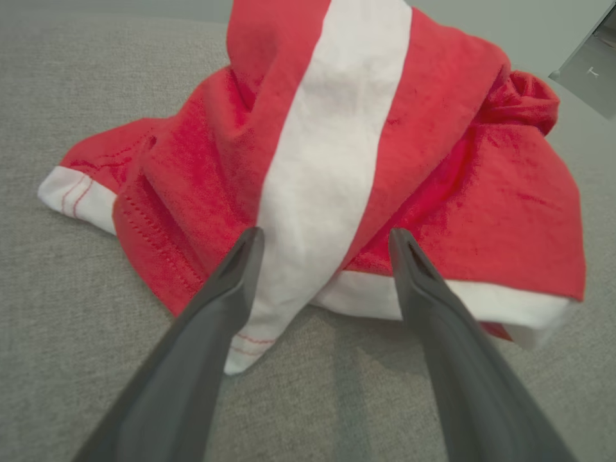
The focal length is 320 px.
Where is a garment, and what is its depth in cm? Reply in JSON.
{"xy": [366, 127], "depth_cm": 11.6}
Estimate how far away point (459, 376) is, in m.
0.061
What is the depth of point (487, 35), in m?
0.813
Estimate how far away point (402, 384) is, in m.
0.133
